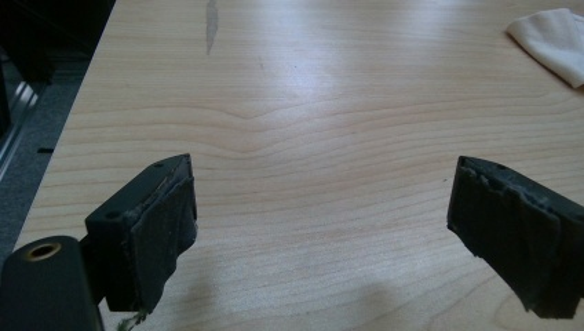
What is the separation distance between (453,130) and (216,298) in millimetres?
160

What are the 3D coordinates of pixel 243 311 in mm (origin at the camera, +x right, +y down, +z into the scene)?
(-17, 51, 104)

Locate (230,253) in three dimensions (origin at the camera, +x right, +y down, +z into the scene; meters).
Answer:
(-0.024, 0.034, 0.117)

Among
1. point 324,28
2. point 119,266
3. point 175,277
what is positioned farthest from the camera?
point 324,28

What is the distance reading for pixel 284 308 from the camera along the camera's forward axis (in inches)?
4.19

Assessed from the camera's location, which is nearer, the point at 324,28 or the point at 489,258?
the point at 489,258

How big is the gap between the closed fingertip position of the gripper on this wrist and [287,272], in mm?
35

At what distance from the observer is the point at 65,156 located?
0.447 ft

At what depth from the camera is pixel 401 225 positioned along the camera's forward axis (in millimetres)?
133

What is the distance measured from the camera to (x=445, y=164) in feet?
0.525

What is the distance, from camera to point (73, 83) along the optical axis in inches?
44.61

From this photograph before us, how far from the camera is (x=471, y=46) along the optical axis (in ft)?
0.829

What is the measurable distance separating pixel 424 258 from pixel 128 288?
0.110 m

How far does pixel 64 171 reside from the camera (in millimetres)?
131

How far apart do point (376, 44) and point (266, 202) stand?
17.0 cm

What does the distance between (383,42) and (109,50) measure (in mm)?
199

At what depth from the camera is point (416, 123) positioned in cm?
18.0

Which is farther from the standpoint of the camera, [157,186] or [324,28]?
[324,28]

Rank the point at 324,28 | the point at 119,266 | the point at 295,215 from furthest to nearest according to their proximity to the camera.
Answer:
the point at 324,28
the point at 295,215
the point at 119,266

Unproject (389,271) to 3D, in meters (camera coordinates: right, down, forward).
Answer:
(0.039, 0.042, 0.119)

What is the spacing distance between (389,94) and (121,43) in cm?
18.0

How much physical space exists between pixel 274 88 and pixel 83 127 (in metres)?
0.105

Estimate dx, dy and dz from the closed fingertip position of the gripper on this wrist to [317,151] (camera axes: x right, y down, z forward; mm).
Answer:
(4, -15, 43)

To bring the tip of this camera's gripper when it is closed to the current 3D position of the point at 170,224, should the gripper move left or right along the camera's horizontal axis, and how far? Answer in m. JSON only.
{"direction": "left", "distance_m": 0.041}

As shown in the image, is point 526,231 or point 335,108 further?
point 335,108

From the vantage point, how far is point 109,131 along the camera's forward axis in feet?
0.488

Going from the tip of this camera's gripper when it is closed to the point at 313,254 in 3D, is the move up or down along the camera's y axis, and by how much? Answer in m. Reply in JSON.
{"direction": "down", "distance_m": 0.028}
